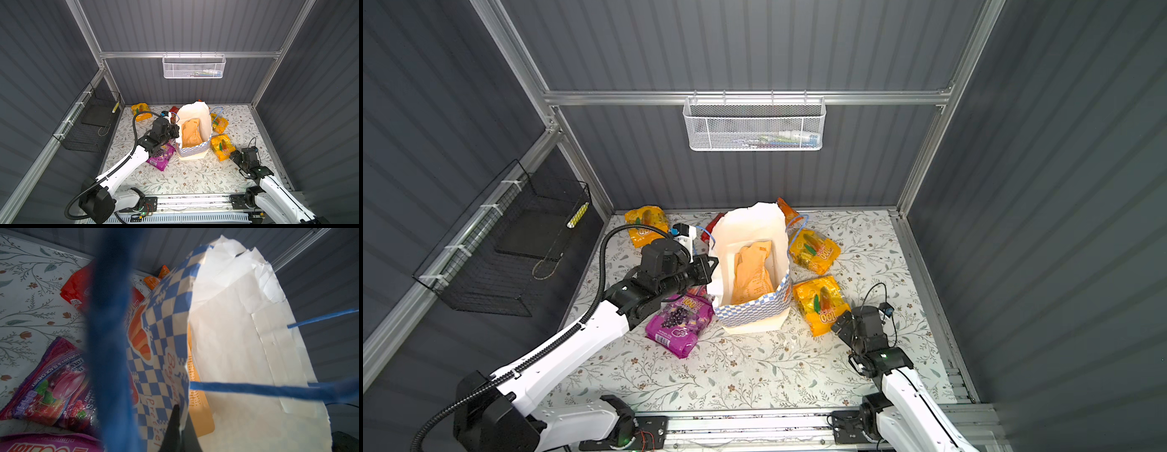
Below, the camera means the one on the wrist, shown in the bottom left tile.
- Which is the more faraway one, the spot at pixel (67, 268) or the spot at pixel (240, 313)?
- The spot at pixel (67, 268)
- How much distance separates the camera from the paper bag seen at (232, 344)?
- 27.8 centimeters
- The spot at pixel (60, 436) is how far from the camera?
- 18.5 centimeters
